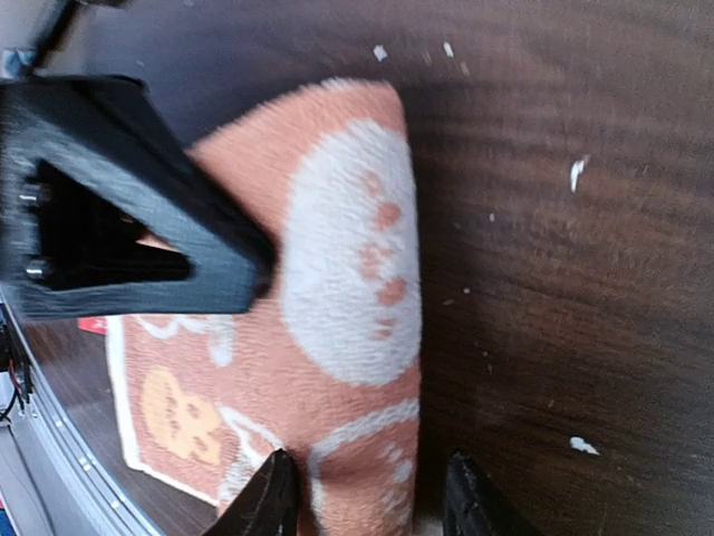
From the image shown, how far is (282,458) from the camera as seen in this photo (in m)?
0.09

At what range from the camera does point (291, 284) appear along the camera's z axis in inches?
3.31

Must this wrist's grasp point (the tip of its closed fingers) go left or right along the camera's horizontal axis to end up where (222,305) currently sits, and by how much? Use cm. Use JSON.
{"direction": "left", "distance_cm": 3.4}

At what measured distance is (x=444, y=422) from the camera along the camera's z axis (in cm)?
9.7

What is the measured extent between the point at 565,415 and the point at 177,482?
6.22 inches

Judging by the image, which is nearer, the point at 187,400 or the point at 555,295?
the point at 555,295

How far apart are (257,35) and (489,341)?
13.7 centimetres

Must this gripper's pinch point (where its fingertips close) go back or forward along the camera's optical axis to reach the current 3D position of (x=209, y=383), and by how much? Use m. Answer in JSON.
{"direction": "forward", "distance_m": 0.026}

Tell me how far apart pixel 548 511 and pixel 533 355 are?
48 millimetres

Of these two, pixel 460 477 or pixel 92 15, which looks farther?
pixel 92 15

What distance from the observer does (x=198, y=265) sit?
7.8 centimetres

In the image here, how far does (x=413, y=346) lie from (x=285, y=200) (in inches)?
1.71

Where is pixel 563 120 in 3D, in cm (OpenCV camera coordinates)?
(5.0, -3.6, 8.0)

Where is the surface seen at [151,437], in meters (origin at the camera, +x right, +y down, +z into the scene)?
(-0.097, 0.078, 0.142)

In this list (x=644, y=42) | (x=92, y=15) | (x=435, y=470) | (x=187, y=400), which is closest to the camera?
(x=644, y=42)

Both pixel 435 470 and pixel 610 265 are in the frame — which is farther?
pixel 435 470

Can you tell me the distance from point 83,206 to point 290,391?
7.7 cm

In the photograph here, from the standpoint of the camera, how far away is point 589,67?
2.94 inches

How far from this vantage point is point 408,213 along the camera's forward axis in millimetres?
80

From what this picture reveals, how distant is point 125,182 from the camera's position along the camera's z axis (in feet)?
0.23

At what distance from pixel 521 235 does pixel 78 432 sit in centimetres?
36.0

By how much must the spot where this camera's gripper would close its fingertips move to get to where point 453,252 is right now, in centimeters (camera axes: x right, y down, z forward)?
(2.1, -5.8, 0.3)

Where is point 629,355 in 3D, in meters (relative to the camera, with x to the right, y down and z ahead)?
(0.064, 0.022, 0.074)

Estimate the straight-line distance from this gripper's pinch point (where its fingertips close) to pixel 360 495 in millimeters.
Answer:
10

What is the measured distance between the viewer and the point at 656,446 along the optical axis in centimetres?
6.9

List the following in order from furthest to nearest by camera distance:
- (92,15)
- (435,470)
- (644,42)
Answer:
(92,15) > (435,470) > (644,42)

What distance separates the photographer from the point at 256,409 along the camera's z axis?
99mm
